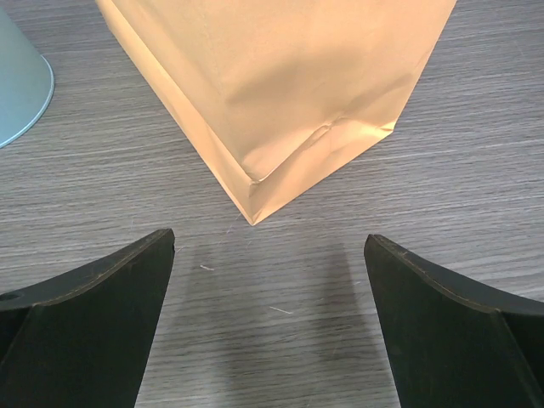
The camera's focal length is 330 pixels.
excess range of the point at (240, 181) relative to the point at (120, 306) (inches) = 2
viewer distance to the point at (29, 216) (inches) = 8
d(the point at (120, 306), the point at (240, 181)) (inches) = 3
range the point at (77, 229) to the point at (314, 339) (inches) = 6
sensor-to-point at (150, 135) distance (inches) = 9
the point at (150, 135) to the point at (29, 216) straight line (inches) = 3
